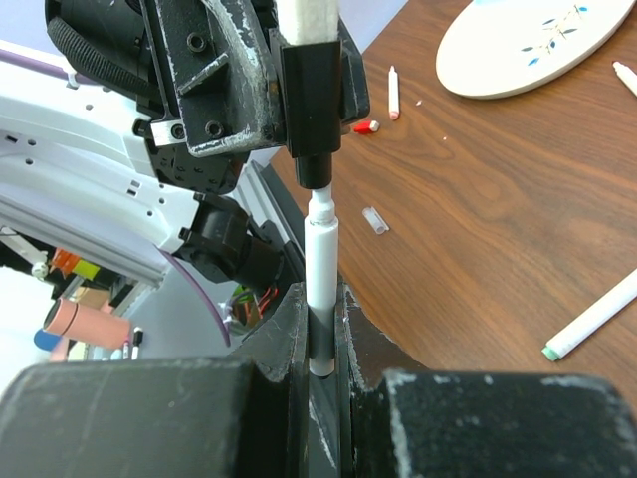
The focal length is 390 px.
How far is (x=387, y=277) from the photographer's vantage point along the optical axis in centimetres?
41.2

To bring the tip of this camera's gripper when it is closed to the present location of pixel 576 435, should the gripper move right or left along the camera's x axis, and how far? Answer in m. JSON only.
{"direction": "right", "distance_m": 0.021}

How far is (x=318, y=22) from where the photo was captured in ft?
0.229

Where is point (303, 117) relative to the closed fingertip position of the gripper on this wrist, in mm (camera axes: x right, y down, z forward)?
(-3, -44, -71)

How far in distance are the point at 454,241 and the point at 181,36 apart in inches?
12.03

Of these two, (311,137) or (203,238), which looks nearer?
(311,137)

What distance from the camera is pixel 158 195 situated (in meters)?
0.403

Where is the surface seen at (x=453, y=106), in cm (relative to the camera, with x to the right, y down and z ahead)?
(15.0, -16.4, 46.0)

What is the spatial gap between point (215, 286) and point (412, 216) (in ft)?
1.181

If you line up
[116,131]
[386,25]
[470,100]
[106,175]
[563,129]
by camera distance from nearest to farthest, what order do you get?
1. [116,131]
2. [563,129]
3. [106,175]
4. [470,100]
5. [386,25]

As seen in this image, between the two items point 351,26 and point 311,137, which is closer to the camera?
point 311,137

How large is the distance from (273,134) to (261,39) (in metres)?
0.022

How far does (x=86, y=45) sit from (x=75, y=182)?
20.4 centimetres

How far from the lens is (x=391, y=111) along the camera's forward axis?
20.63 inches

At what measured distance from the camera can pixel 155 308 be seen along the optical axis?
0.743 meters

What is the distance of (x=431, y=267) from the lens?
1.248 ft

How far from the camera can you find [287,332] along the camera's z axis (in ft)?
0.312

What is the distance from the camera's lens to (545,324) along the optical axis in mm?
290

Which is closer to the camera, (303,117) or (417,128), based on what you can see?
(303,117)

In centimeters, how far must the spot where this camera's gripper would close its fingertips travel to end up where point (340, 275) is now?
31.0

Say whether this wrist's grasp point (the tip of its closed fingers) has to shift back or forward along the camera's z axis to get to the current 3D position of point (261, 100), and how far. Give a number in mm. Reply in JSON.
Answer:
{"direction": "back", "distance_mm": 71}

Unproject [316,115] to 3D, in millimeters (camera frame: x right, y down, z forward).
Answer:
(-2, -26, 79)

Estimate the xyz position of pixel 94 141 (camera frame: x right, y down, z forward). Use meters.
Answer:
(-0.171, -0.076, 0.285)

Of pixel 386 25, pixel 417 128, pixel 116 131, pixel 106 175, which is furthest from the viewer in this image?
pixel 386 25

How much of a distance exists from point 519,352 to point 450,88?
1.021 feet

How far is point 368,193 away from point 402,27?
12.52 inches

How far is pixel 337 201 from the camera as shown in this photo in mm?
527
